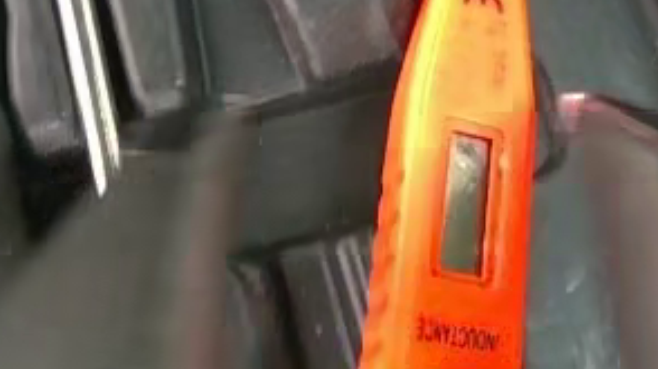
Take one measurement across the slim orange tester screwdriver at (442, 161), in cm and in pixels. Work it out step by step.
True size ≈ 1.7 cm
Opposite edges: (386, 154), (531, 173)
Size in the image = √((531 - 386)² + (173 - 154)²) = 146 px
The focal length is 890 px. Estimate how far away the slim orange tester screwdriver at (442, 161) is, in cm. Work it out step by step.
Distance = focal length × true size / size in the image = 890 × 1.7 / 146 = 10.4 cm
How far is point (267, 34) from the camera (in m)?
0.12
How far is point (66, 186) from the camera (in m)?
0.12
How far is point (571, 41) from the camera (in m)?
0.13
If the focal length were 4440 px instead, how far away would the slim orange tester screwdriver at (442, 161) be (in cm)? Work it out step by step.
Distance = focal length × true size / size in the image = 4440 × 1.7 / 146 = 51.7 cm
